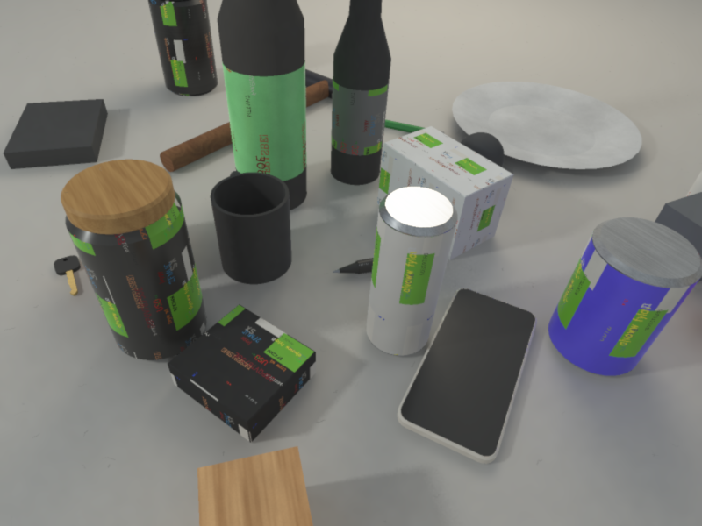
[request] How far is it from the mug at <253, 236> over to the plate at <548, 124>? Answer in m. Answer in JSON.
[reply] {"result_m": 0.502}
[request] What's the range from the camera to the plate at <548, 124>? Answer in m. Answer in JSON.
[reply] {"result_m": 0.715}
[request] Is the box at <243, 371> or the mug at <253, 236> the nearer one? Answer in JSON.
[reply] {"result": "box"}
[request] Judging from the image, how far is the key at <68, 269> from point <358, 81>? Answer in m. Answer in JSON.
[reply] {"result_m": 0.329}
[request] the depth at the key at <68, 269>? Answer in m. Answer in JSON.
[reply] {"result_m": 0.456}
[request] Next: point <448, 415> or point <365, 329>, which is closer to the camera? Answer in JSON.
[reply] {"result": "point <448, 415>"}
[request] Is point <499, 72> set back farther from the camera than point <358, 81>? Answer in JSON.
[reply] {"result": true}
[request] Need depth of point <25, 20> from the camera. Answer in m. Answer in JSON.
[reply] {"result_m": 0.933}
